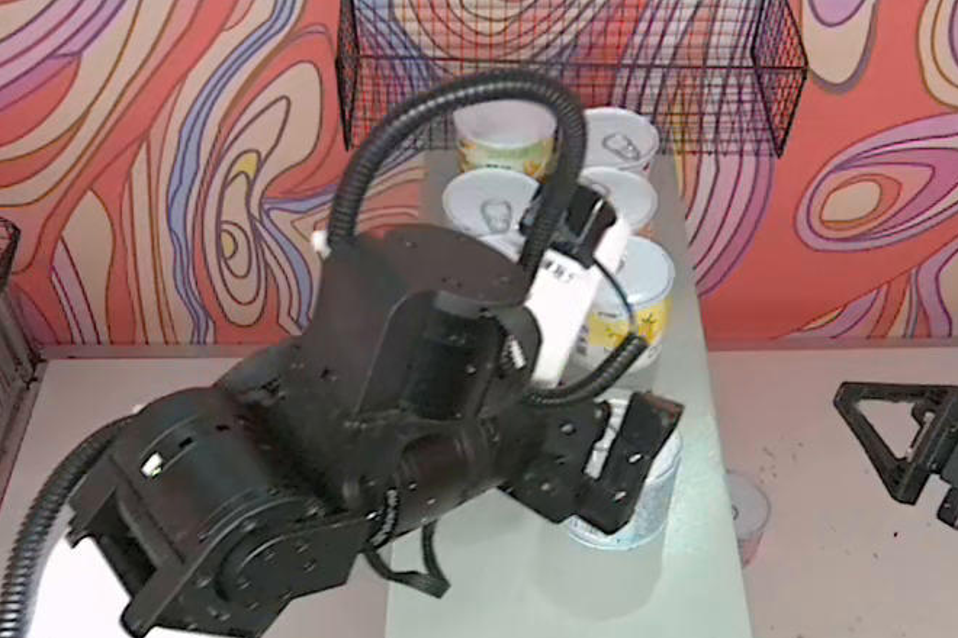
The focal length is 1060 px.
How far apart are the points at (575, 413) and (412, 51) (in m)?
0.658
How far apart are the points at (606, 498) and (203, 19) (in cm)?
71.0
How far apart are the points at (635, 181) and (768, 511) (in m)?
0.390
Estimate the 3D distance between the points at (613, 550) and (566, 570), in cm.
3.0
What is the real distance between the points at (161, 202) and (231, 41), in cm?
20.6
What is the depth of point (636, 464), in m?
0.485
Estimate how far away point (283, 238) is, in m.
1.165
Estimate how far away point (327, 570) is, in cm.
38.9
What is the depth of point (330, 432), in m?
0.386
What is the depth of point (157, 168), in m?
1.091
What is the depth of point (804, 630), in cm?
100.4
